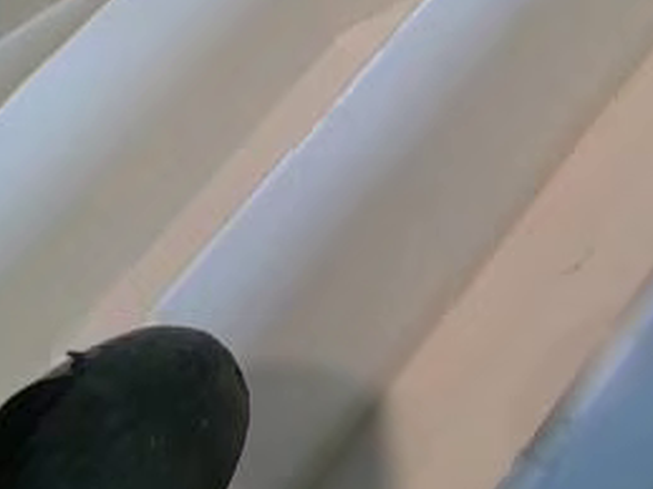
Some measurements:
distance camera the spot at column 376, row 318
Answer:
0.129 m
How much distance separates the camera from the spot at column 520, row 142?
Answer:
0.135 m
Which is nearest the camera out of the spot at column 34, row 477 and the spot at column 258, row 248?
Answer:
the spot at column 34, row 477
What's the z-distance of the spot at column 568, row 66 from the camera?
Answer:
0.137 m
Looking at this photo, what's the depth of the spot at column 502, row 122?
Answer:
0.135 m
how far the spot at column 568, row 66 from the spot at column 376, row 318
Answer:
0.044 m
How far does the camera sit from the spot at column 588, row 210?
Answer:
0.126 m
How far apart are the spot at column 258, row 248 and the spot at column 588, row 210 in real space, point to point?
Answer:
0.042 m
